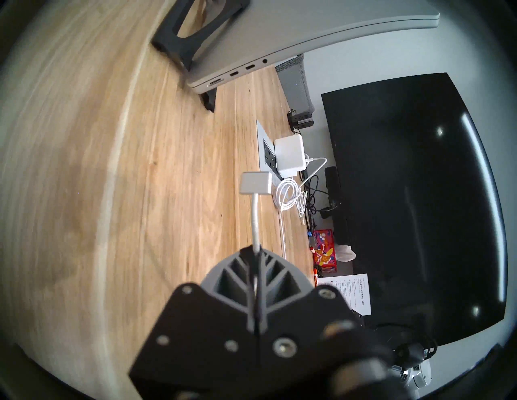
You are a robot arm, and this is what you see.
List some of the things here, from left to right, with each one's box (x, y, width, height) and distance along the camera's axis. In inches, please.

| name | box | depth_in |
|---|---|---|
| silver laptop | [187, 0, 253, 94] | 5.8 |
| white power adapter | [274, 134, 33, 44] | 19.5 |
| gray fabric speaker | [275, 54, 39, 60] | 37.5 |
| red snack box | [313, 229, 24, 43] | 41.9 |
| white paper sheet | [317, 274, 54, 42] | 38.3 |

